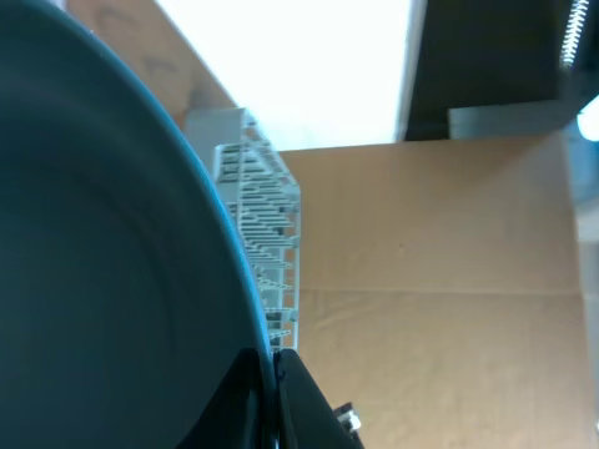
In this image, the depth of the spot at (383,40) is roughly 73cm.
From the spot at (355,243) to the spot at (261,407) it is 107cm.
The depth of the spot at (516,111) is 106cm.
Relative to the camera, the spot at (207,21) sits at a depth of 63cm.
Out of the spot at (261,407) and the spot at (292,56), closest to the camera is the spot at (261,407).
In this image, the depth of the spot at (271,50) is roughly 73cm.
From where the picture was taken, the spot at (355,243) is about 114cm away.
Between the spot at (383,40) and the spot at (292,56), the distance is 16cm.
